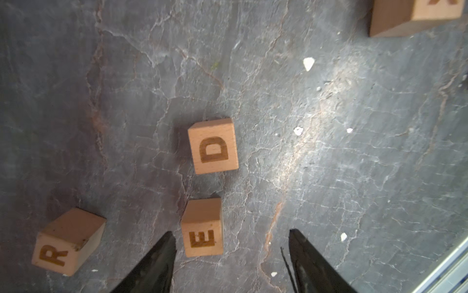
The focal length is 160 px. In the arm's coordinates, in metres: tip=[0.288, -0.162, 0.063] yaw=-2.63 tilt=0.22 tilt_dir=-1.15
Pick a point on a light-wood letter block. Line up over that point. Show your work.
Light-wood letter block: pixel (202, 218)
Going straight down, the gripper lands at: (231, 188)
Offset right in the image ~ -0.022 m
Offset up in the image ~ -0.009 m
Image right, in the arm's axes = (cos(yaw), sin(yaw)) = (cos(-2.63), sin(-2.63)) = (-0.872, -0.490)
Image up, in the arm's axes = (-sin(yaw), cos(yaw)) = (0.490, -0.872)
Move = offset right * image right + offset up * image up = -0.022 * (-0.872, -0.490) + (-0.009) * (0.490, -0.872) = (0.015, 0.019) m
Target = tip + move = (0.288, -0.162) + (0.015, 0.019) = (0.303, -0.143) m
Length of the move = sqrt(0.015**2 + 0.019**2) = 0.024 m
Lined up before moving (within 0.02 m)? 0.024 >= 0.02, so no
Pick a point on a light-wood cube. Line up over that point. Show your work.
Light-wood cube: pixel (69, 239)
Going straight down, the gripper lands at: (231, 188)
Offset right in the image ~ -0.126 m
Offset up in the image ~ -0.024 m
Image right, in the arm's axes = (cos(yaw), sin(yaw)) = (cos(-2.63), sin(-2.63)) = (-0.872, -0.490)
Image up, in the arm's axes = (-sin(yaw), cos(yaw)) = (0.490, -0.872)
Move = offset right * image right + offset up * image up = -0.126 * (-0.872, -0.490) + (-0.024) * (0.490, -0.872) = (0.098, 0.083) m
Target = tip + move = (0.288, -0.162) + (0.098, 0.083) = (0.386, -0.079) m
Length of the move = sqrt(0.098**2 + 0.083**2) = 0.128 m
Lined up before moving (within 0.02 m)? 0.128 >= 0.02, so no
